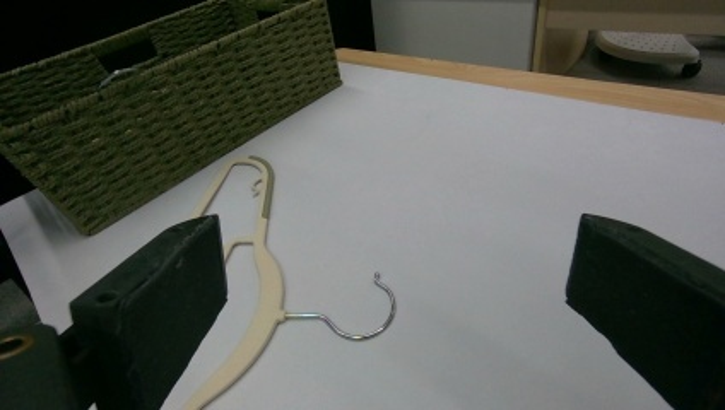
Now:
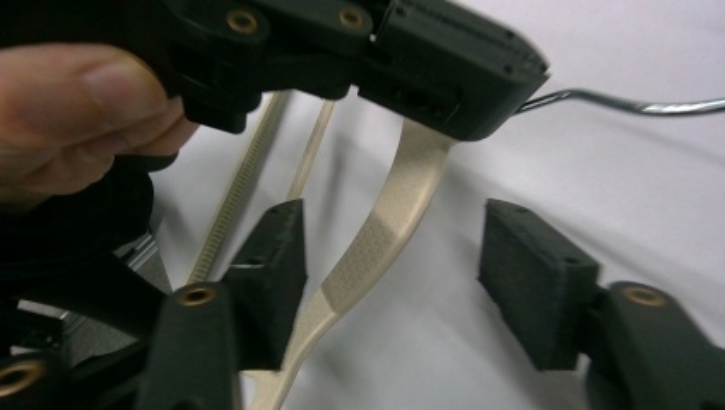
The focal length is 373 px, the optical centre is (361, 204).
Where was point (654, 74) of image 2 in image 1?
[357, 259]
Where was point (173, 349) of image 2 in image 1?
on the gripper
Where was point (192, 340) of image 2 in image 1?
on the gripper
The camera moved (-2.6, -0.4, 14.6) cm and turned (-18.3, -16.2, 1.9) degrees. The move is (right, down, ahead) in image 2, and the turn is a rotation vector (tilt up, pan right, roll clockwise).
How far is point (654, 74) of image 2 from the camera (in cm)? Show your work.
In image 1: (357, 259)
Lens distortion: small
Without the rotation = (357, 259) rotated by (18.3, 16.2, -1.9) degrees = (466, 136)
Parallax in x = 466 - 654 = -188 px
Pixels from centre = 466 - 361 = 105 px
Depth = (focal length * move right - pixels from centre * move ahead) / parallax = (373 * (-2.6) - 105 * 14.6) / (-188) = (-969.8 - 1533) / (-188) = -2502.8 / (-188) = 13.3 cm
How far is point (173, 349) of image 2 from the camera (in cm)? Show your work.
In image 1: it moves with the camera, so can't triangulate
Estimated depth ≈ 6.5 cm
